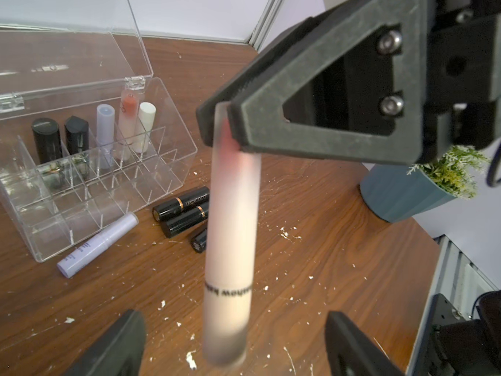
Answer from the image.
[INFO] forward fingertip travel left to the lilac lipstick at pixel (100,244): 0.13 m
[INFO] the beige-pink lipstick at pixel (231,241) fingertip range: 0.03 m
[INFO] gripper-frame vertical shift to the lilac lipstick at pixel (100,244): 0.08 m down
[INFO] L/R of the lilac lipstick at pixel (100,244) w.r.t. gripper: left
